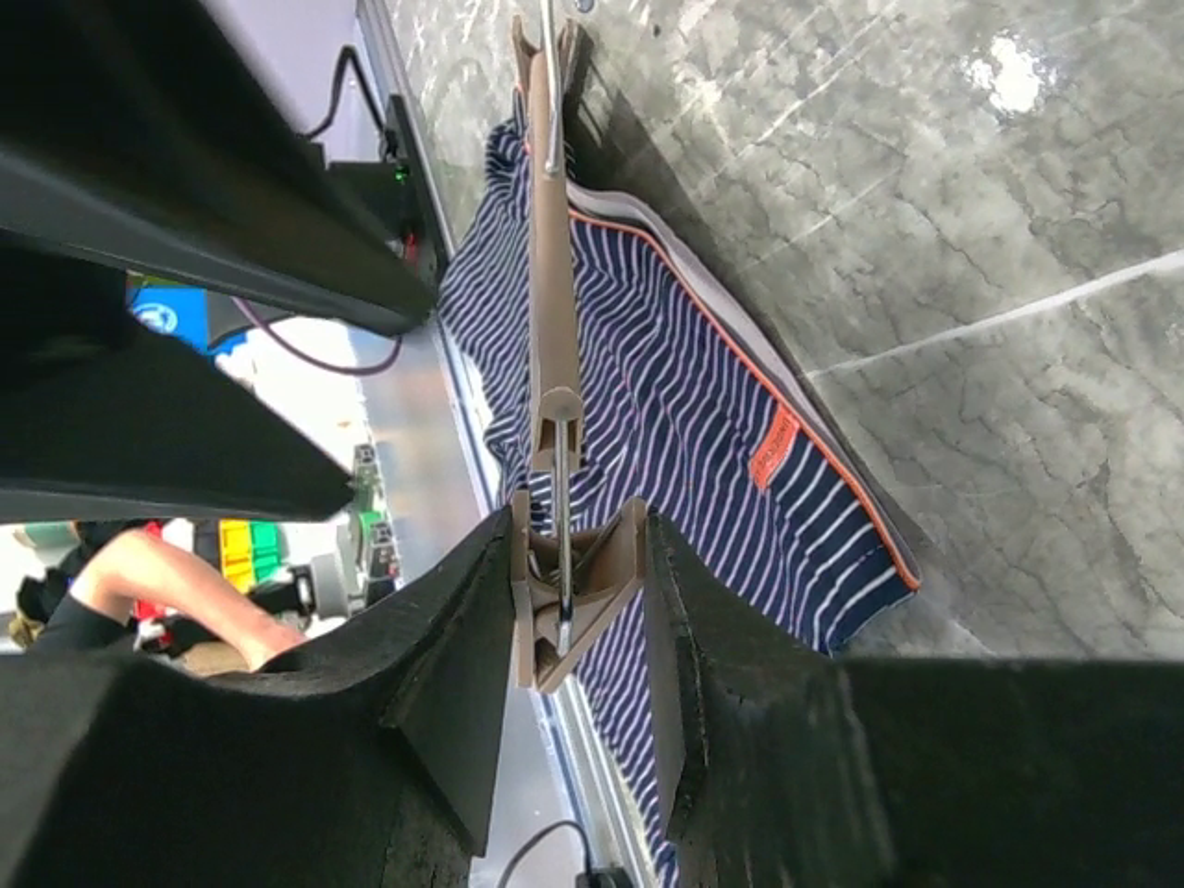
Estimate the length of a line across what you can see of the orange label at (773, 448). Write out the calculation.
Real span: about 2.4 cm
Opposite edges: (756, 483), (792, 414)
Span in pixels = sqrt((792 - 756)^2 + (483 - 414)^2) = 78 px
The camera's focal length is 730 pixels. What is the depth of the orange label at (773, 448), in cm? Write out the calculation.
Distance from the camera = focal length * real span / span in pixels = 730 * 2.4 / 78 = 22.5 cm
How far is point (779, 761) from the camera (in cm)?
3.9
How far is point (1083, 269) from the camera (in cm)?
13.9
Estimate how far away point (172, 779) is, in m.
0.035
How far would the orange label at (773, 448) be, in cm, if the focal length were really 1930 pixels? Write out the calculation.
Distance from the camera = focal length * real span / span in pixels = 1930 * 2.4 / 78 = 59.4 cm
